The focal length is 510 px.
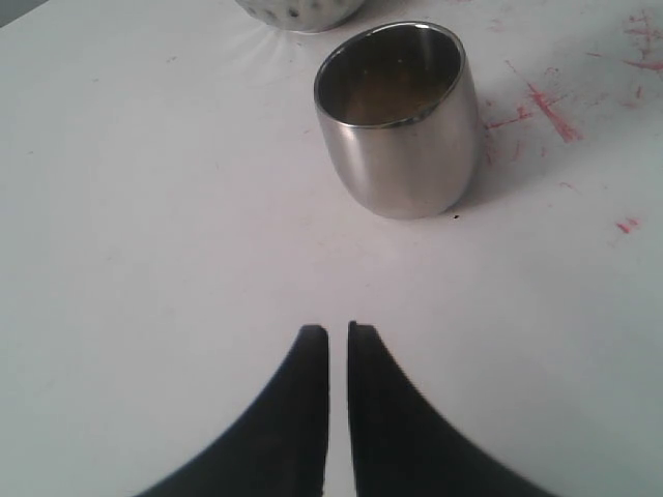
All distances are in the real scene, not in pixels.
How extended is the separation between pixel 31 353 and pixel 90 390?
0.223ft

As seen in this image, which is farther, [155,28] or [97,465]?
[155,28]

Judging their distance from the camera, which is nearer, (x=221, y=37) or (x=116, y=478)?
(x=116, y=478)

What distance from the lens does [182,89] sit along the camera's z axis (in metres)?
0.533

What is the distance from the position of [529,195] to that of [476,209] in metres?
0.036

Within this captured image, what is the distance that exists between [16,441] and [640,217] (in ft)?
1.333

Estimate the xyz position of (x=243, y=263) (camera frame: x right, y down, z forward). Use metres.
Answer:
(-0.062, 0.027, 0.366)

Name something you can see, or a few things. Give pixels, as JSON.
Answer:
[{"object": "cup", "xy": [400, 119]}]

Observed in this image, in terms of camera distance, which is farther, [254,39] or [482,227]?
[254,39]

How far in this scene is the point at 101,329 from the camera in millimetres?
362

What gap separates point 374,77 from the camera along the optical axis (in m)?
0.368

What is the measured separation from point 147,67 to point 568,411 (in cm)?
53.2

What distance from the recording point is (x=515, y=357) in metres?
0.274

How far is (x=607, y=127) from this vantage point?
35.7 centimetres

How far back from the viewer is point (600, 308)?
0.916 ft

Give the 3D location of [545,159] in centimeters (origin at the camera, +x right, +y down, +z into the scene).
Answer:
(14.9, -4.5, 35.3)

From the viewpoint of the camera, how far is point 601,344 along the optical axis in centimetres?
26.7

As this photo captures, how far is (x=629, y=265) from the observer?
29.1 cm
